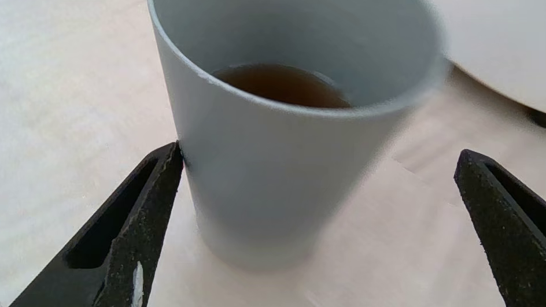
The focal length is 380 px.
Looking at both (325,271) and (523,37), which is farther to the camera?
(523,37)

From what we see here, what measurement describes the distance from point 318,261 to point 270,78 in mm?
87

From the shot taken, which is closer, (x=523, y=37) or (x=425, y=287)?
(x=425, y=287)

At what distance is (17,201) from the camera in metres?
0.172

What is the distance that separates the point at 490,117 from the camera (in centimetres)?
25.2

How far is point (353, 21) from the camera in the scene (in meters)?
0.128

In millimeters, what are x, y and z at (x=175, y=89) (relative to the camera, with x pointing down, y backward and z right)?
(-16, -97, -25)

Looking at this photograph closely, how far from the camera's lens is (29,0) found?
265 millimetres

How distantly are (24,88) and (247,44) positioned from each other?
149mm

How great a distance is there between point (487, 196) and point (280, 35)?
0.089 m

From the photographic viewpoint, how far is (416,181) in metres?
0.210

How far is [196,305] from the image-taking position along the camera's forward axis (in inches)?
6.04

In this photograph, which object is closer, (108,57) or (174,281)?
(174,281)

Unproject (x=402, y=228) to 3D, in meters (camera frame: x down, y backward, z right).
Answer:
(0.039, -0.189, 0.067)

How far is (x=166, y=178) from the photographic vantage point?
0.113 metres

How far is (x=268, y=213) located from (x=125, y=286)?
0.048 m

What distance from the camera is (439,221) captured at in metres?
0.194

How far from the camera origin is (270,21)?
13.7 cm

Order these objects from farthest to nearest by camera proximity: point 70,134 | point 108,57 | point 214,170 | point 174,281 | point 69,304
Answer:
point 108,57, point 70,134, point 174,281, point 214,170, point 69,304

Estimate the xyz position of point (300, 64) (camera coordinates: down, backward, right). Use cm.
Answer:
(-3.5, -14.7, 1.1)

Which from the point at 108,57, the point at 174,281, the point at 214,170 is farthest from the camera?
the point at 108,57

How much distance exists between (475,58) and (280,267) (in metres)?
0.191

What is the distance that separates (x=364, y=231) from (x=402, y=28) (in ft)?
0.345
